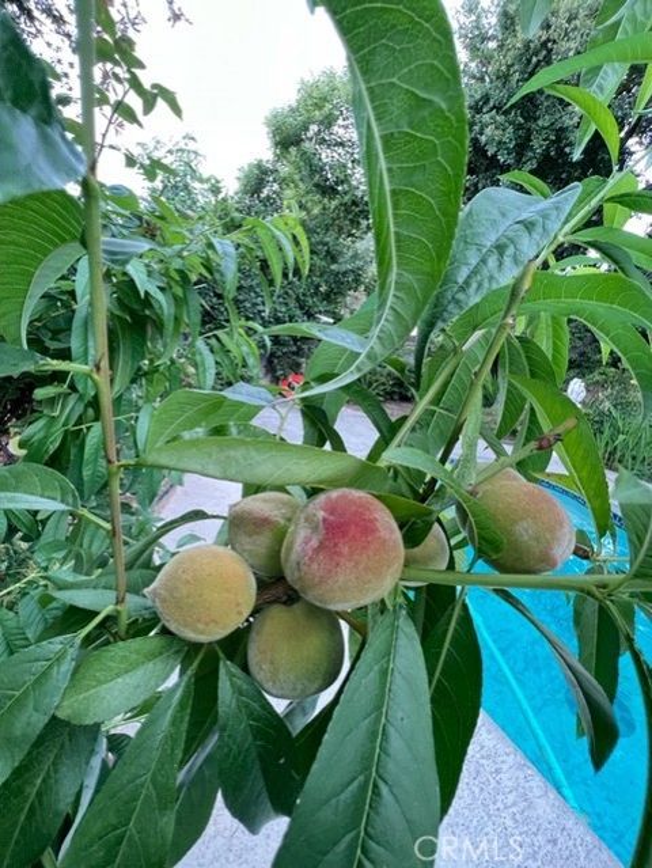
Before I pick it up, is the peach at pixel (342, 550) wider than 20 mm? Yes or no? yes
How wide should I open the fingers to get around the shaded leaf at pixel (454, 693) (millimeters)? 27 mm
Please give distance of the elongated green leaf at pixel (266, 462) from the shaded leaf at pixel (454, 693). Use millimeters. 177 mm
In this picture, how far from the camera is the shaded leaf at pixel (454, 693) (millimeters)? 363 mm
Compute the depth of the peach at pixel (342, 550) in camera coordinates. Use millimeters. 288 mm
